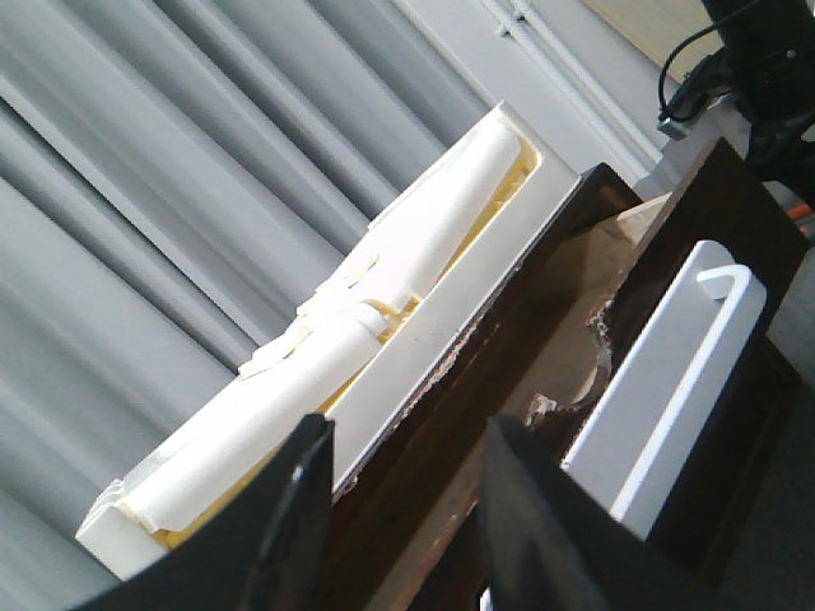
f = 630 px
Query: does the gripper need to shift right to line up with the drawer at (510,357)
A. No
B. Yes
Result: B
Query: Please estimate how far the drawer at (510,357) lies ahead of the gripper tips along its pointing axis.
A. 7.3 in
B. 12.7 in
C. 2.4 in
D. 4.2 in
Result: B
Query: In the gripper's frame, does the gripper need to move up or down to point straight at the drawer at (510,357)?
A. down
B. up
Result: A
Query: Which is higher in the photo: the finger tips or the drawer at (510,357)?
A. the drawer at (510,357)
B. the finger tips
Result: A
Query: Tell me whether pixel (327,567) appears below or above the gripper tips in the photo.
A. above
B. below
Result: B
